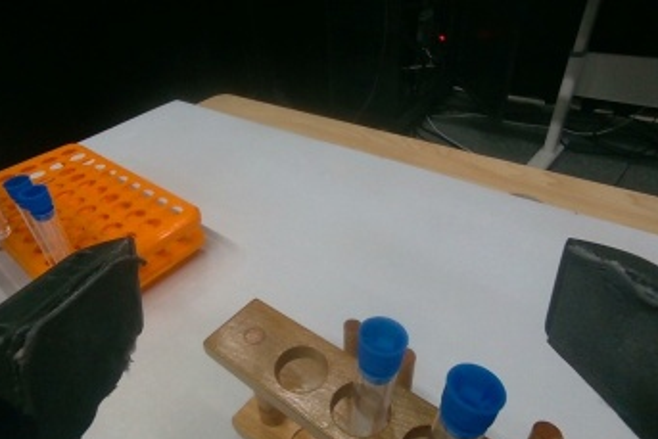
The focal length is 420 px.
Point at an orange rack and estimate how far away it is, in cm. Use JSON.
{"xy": [114, 206], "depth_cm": 36.4}
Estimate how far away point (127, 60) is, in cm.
126.6
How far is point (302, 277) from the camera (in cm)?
34.0
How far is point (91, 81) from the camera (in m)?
1.19
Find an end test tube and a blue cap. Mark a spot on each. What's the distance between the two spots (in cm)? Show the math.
End test tube: pixel (380, 332), depth ≈ 13.9 cm
Blue cap: pixel (474, 397), depth ≈ 12.0 cm
Gap across the image ≈ 2.7 cm
Depth gap = 13.9 − 12.0 = 1.9 cm
Straight-line distance = √(gap across the image² + depth gap²) = √(2.7² + 1.9²) = 3.3 cm
